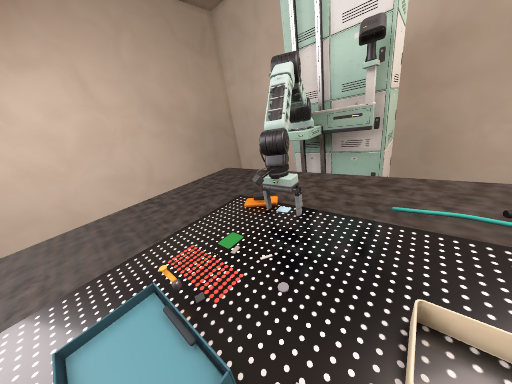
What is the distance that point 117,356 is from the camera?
0.812 ft

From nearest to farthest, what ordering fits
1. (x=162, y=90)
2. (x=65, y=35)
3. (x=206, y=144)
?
(x=65, y=35), (x=162, y=90), (x=206, y=144)

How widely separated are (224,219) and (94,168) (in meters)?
2.02

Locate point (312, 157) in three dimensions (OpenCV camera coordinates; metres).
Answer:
(0.391, -0.239, 1.256)

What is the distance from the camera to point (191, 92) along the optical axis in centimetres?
256.6

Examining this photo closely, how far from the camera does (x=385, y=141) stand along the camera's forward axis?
975 millimetres

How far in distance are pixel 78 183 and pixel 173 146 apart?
1067 mm

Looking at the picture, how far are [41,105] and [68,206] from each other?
917 millimetres

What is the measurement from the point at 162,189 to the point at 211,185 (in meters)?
1.65

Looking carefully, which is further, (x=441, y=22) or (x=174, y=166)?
(x=174, y=166)

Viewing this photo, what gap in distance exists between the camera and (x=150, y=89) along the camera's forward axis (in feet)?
7.16

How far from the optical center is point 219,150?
10.009ft

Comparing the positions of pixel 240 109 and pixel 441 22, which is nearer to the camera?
pixel 441 22

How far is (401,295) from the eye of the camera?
30.8cm

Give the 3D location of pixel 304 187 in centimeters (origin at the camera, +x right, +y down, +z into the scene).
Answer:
(22.3, -2.1, 83.5)

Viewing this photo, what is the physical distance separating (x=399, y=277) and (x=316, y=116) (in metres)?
0.96

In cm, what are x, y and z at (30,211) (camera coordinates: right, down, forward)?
(-199.3, 17.2, 160.6)

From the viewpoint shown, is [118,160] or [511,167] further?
[118,160]

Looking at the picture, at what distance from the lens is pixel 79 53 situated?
1710mm

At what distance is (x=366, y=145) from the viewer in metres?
1.02

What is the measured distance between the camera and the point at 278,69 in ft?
1.98

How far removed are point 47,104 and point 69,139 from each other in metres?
0.31

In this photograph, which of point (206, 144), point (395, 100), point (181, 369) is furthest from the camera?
point (206, 144)
